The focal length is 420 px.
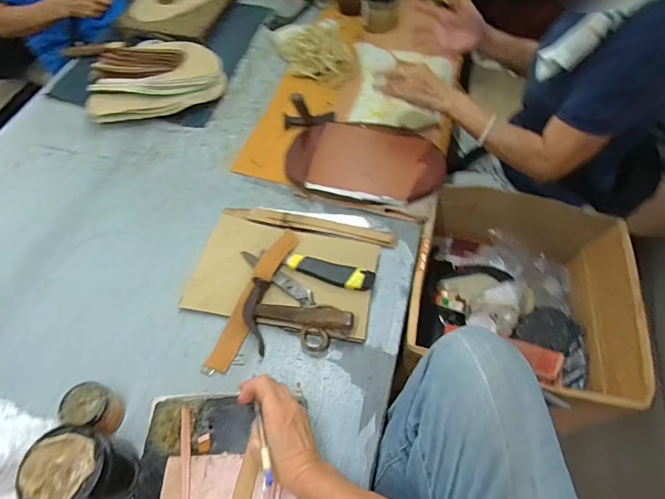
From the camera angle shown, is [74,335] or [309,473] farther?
[74,335]

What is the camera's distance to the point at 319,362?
2.028 ft

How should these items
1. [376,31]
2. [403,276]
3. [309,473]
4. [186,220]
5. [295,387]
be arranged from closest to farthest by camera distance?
[309,473] < [295,387] < [403,276] < [186,220] < [376,31]

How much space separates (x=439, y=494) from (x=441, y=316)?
0.481 metres

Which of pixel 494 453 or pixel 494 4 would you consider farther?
pixel 494 4

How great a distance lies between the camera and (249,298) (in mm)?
656

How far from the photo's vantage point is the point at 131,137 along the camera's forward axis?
0.885 m

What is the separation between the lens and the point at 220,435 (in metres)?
0.526

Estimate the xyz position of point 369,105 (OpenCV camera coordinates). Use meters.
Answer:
(0.082, -0.318, 0.926)

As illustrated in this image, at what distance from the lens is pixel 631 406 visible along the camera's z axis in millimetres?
581

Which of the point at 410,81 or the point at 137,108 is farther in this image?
the point at 137,108

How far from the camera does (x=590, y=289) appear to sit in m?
0.792

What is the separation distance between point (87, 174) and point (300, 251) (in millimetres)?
477

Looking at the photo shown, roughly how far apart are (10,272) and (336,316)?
0.564 meters

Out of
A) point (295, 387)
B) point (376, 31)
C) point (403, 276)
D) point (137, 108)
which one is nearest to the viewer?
point (295, 387)

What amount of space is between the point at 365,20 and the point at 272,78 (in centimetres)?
30.9

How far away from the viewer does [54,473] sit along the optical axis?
430 mm

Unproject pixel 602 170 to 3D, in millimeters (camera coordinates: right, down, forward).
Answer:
(575, -168, 909)

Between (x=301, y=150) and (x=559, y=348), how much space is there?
2.028ft

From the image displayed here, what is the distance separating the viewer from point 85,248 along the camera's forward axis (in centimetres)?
72.8

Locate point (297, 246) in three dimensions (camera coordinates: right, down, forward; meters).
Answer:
(-0.061, -0.005, 0.707)

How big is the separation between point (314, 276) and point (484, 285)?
0.407 m

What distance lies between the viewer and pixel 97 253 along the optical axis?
725 mm
